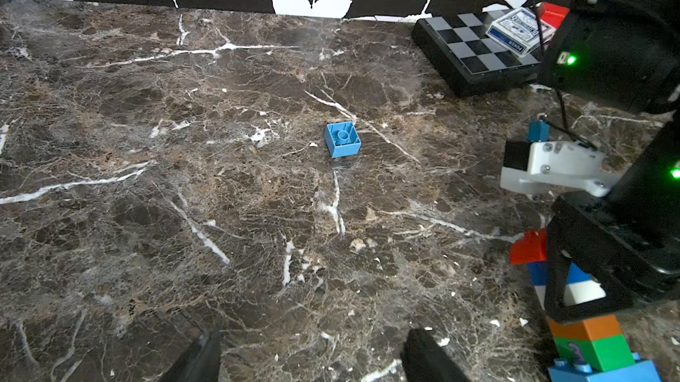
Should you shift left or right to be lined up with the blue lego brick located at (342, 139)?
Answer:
Hmm, right.
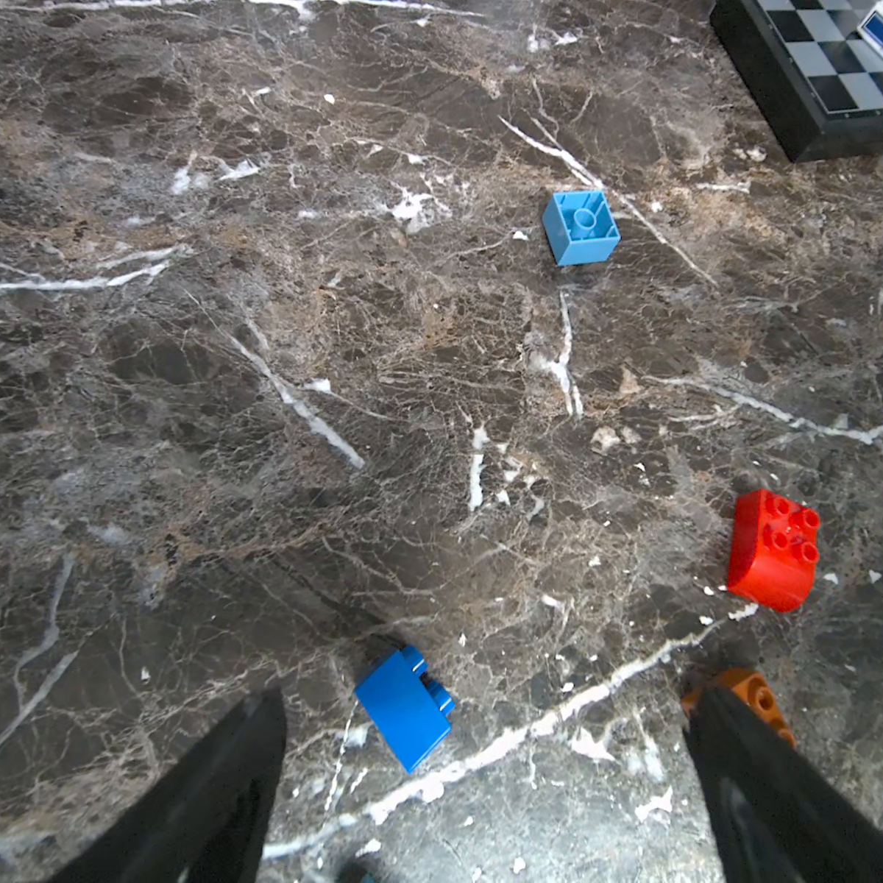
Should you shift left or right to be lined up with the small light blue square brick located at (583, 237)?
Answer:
Hmm, right.
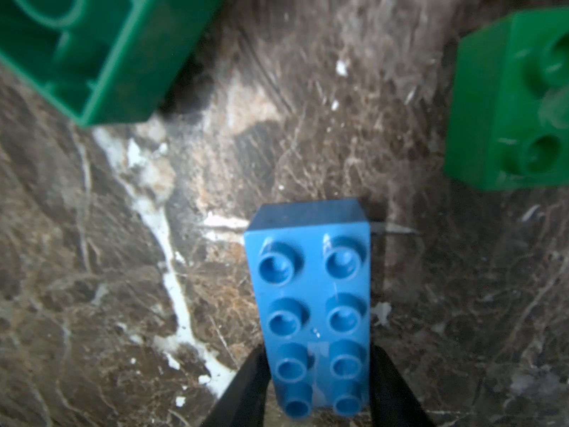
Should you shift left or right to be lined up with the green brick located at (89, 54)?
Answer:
Hmm, left.
